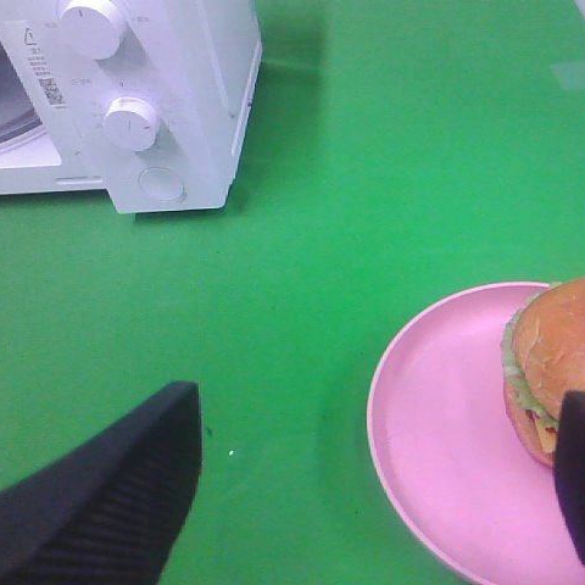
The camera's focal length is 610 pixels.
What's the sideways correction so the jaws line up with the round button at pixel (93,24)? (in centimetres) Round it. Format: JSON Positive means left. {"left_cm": 18}
